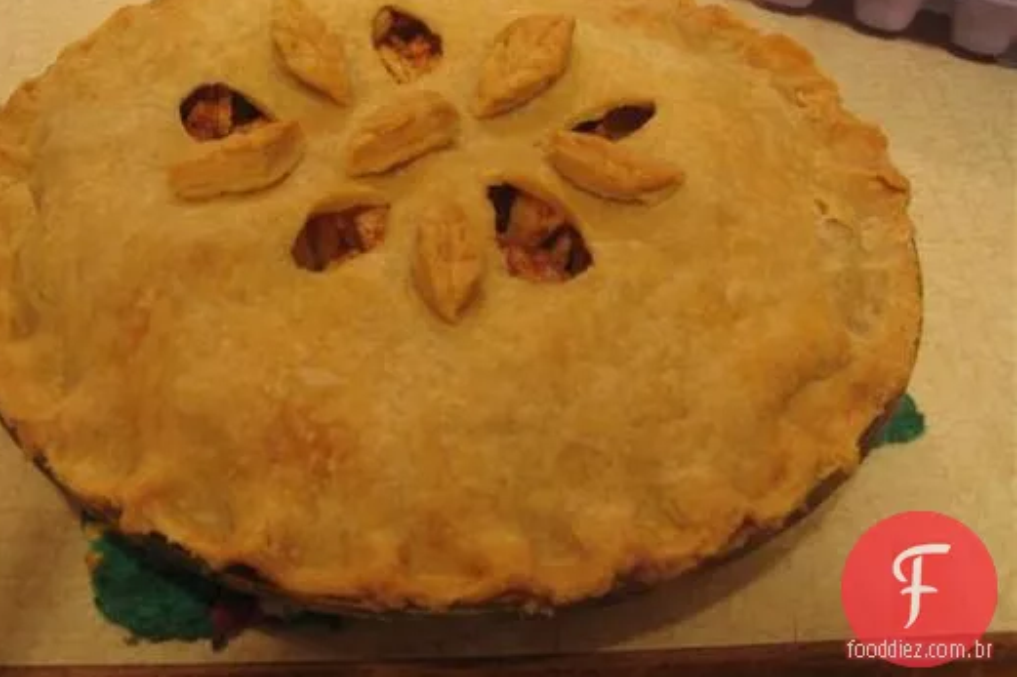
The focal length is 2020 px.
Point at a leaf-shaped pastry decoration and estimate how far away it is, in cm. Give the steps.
Pixel: (239, 162)
Opposite edges: (170, 186), (303, 139)
Size in pixels = √((303 − 170)² + (186 − 139)²) = 141 px
Real size ≈ 3.7 cm
Depth = focal length × real size ÷ size in pixels = 2020 × 3.7 ÷ 141 = 53.0 cm
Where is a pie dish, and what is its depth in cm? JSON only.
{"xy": [440, 274], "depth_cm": 51.3}
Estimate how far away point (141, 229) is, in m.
0.53
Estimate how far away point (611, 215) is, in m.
0.54
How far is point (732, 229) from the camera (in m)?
0.54
